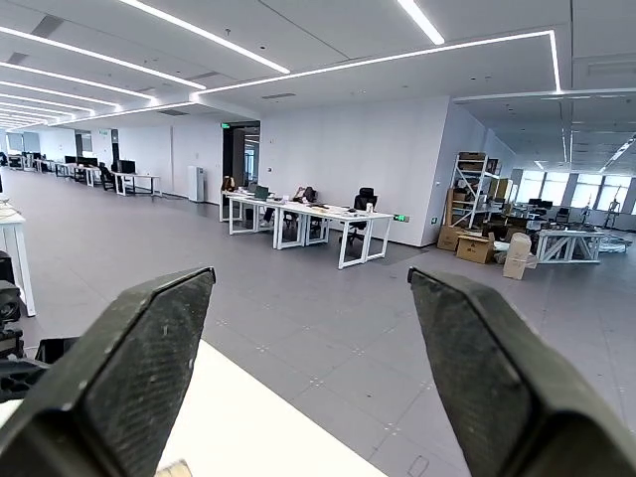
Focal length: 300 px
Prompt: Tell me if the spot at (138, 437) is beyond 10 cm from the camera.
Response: No

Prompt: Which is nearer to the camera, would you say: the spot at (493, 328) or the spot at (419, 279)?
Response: I'd say the spot at (493, 328).

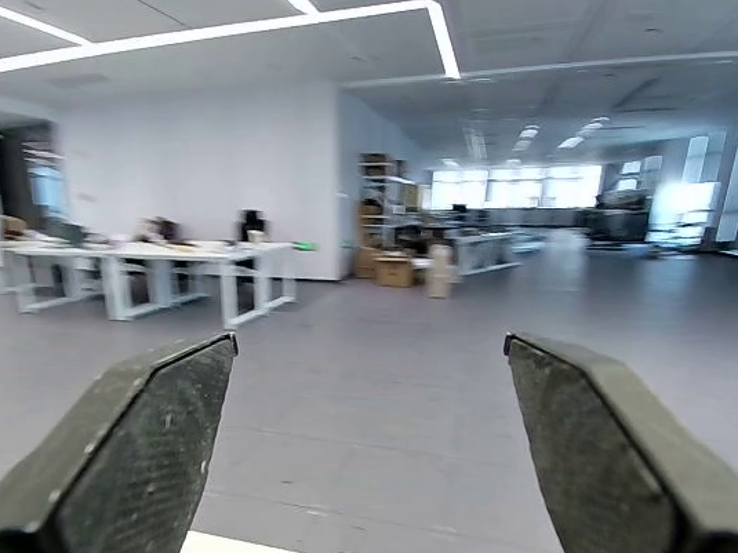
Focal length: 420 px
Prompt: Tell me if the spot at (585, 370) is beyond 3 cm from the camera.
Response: Yes

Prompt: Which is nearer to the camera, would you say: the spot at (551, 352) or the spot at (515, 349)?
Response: I'd say the spot at (551, 352).

